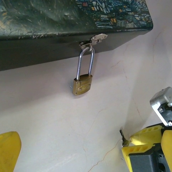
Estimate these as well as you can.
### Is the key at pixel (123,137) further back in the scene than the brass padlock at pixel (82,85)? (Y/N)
Y

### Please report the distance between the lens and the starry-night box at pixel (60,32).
It's about 4.7 in away.

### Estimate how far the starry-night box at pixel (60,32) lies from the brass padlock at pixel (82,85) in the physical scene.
Roughly 3.7 in.

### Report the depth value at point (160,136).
About 8.7 in.

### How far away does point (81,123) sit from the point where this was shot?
Estimated at 8.3 in.

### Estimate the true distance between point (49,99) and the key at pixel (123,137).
Around 5.9 in, point to point.

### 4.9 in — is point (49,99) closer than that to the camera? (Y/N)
N

